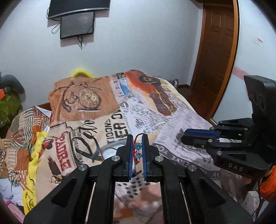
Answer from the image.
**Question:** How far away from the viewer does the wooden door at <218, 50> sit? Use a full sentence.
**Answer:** Along the camera's viewing axis, the wooden door at <218, 50> is 123.6 cm out.

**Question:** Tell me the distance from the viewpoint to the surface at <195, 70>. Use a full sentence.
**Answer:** The surface at <195, 70> lies at roughly 186.6 cm from the camera.

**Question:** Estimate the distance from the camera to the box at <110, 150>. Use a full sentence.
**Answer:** Judging by eye, the box at <110, 150> is 26.4 cm from the camera.

